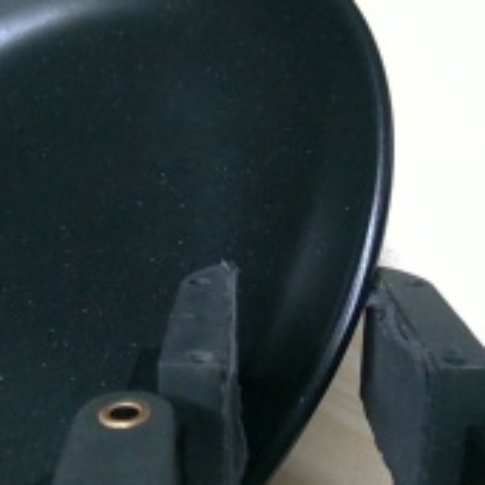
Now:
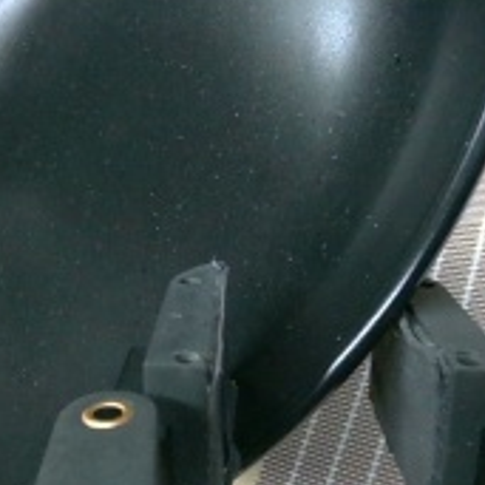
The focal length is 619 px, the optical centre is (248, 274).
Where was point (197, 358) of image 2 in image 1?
moved
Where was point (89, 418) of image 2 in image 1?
on the gripper
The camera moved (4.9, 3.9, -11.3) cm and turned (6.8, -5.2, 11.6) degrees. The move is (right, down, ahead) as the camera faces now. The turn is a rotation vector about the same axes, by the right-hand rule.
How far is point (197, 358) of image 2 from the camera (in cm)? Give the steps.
Match in image 1: it moved, so can't triangulate
Estimated depth ≈ 7.4 cm
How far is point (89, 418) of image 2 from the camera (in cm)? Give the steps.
Match in image 1: it moves with the camera, so can't triangulate
Estimated depth ≈ 7.0 cm
